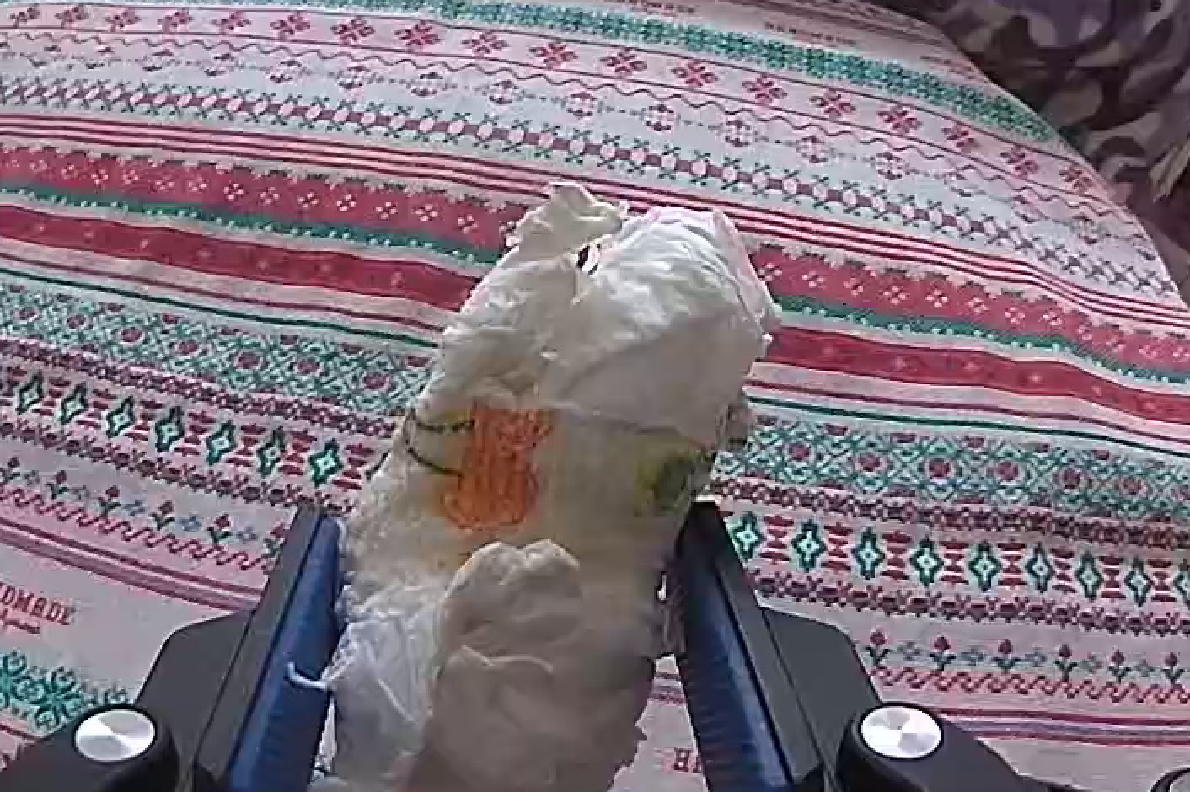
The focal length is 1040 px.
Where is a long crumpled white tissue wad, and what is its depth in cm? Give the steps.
Location: (562, 503)
Edges: (355, 510), (665, 616)
Span in pixels = sqrt((665 - 355)**2 + (616 - 510)**2) = 328 px
Actual span ~ 3.5 cm
Depth = focal length * actual span / span in pixels = 1040 * 3.5 / 328 = 11.1 cm
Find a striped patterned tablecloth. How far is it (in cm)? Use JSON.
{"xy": [123, 351], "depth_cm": 32.7}
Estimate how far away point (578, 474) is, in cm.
10.5
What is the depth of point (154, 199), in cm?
36.5
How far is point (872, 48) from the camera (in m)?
0.426
